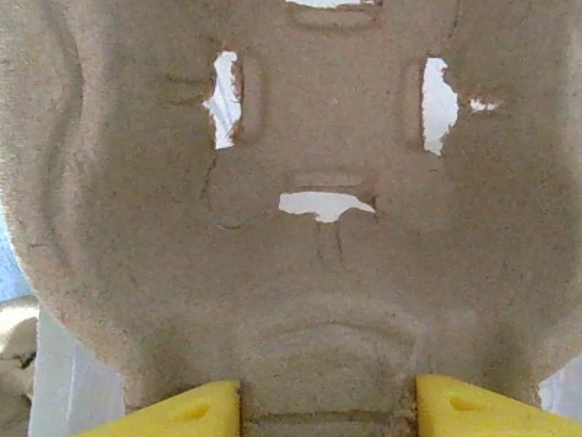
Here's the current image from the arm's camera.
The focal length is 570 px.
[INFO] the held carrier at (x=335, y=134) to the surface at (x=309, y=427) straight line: 51 mm.
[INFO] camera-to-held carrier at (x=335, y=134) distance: 106 mm.
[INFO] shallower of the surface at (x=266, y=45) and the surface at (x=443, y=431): The surface at (x=443, y=431).
